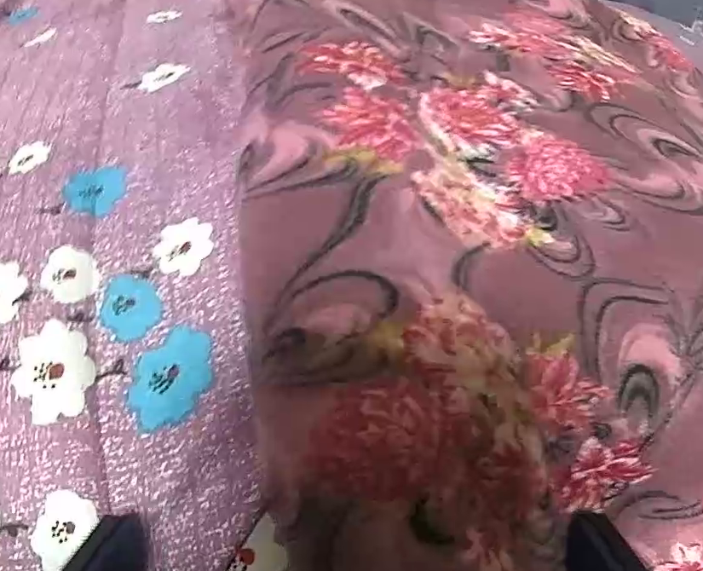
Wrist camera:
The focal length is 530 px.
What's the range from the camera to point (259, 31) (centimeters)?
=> About 12.6 cm.
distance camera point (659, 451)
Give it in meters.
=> About 0.091 m.
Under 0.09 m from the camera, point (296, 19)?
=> No.
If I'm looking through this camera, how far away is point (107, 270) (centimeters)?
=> About 13.3 cm.
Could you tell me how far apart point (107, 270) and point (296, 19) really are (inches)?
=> About 3.3 in.
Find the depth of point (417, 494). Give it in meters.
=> About 0.073 m.
